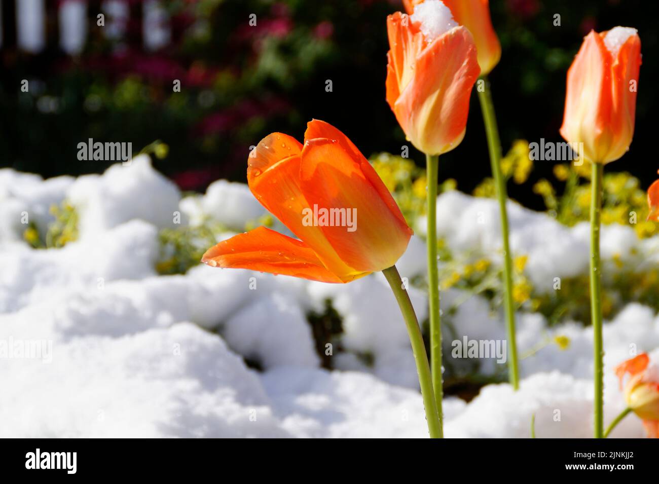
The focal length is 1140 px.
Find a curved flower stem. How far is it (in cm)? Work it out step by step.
Pixel: (505, 242)
Edges: (484, 76), (516, 389)
Apparent size = sqrt((516 - 484)**2 + (389 - 76)**2) = 315 px
Real size ~ 17.0 cm
Depth = focal length * real size / apparent size = 1140 * 17.0 / 315 = 61.5 cm
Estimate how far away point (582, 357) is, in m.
0.795
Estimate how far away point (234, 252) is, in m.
0.428
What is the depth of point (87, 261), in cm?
78.9
